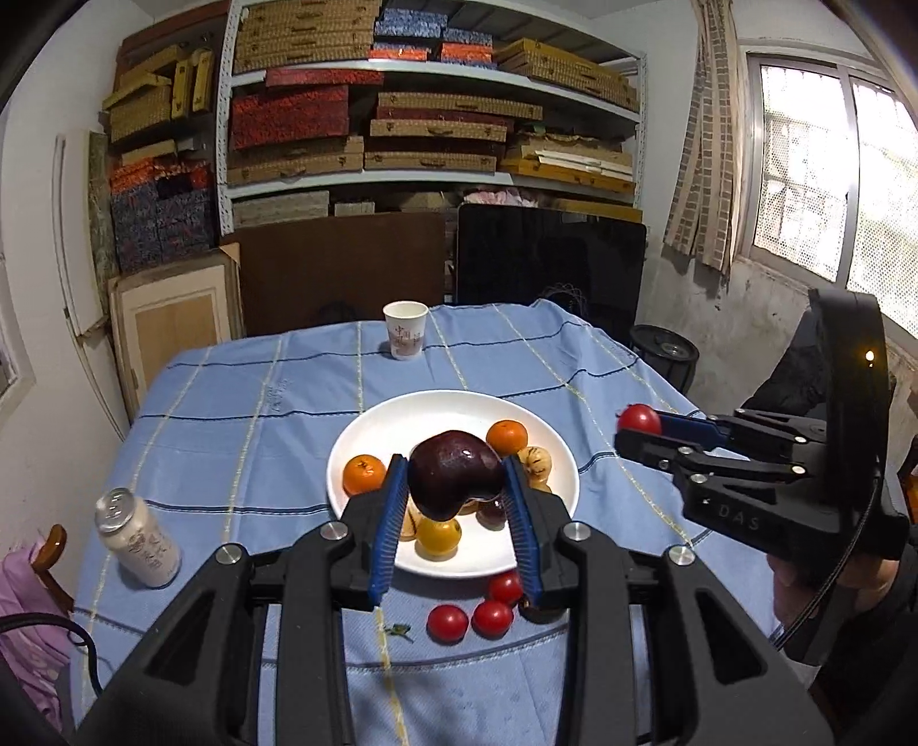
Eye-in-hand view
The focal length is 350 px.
Q1. If you use the white plate at (379, 425) as a reference, is the blue checked cloth at (241, 414) on the left or the right in the photo?
A1. left

Q2. In the photo, does the paper cup lie right or left of the blue checked cloth at (241, 414)?
A2. right

Q3. If someone slid the paper cup over to the dark purple fruit at (454, 480), would it travel up or down in the frame?
A3. down

Q4. which direction does the dark purple fruit at (454, 480) need to be dragged to reach the blue checked cloth at (241, 414), right or left?
A4. left

Q5. The gripper's maximum opening is 3 cm. Is the paper cup too wide to go between the fingers?
A5. yes

Q6. would the dark purple fruit at (454, 480) travel farther from the camera or closer to it on its way to the blue checked cloth at (241, 414)?
A6. farther

Q7. Thinking about the dark purple fruit at (454, 480), would the white plate at (379, 425) need to go farther away from the camera or closer to the camera to end up in the same spot?
A7. closer

